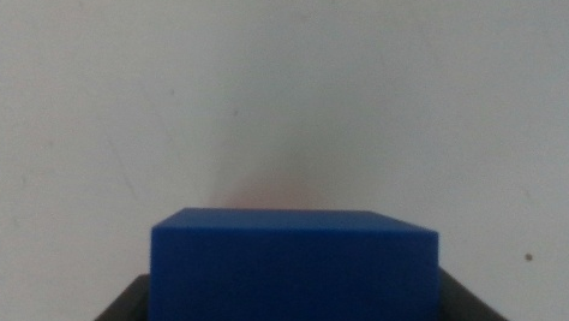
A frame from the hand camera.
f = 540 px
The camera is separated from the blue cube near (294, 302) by 4.2 inches.
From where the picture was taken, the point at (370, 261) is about 4.3 inches away.
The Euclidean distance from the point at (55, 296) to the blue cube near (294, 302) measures 6.6 inches.
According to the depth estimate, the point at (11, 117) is 9.4 inches from the camera.
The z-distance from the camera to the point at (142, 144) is 9.5 inches.
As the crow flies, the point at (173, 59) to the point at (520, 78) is 6.4 inches.
